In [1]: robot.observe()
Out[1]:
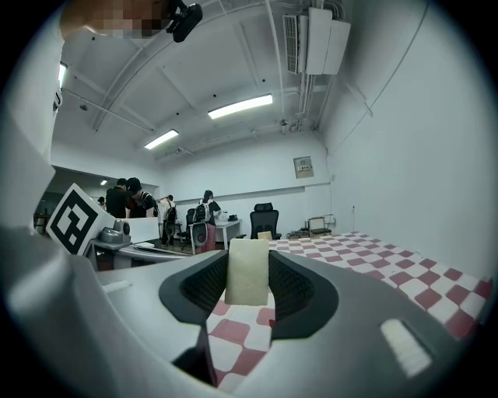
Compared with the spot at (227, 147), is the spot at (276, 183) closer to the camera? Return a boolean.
True
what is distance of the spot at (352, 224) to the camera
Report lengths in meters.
1.75 m
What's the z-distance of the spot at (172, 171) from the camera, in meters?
4.06 m
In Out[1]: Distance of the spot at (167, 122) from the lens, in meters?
2.47 m
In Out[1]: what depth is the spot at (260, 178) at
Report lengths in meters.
3.09 m
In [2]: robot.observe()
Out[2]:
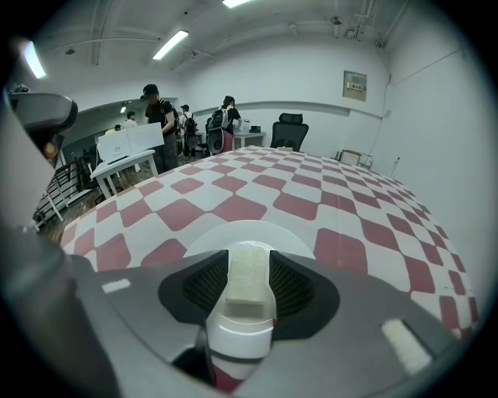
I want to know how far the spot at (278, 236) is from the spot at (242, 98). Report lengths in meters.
3.31 m
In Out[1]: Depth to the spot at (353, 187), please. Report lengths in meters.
1.68 m
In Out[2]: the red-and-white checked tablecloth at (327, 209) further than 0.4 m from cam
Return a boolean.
False
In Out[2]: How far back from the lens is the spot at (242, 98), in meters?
2.39 m
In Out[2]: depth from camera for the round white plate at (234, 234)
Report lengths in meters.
0.15 m
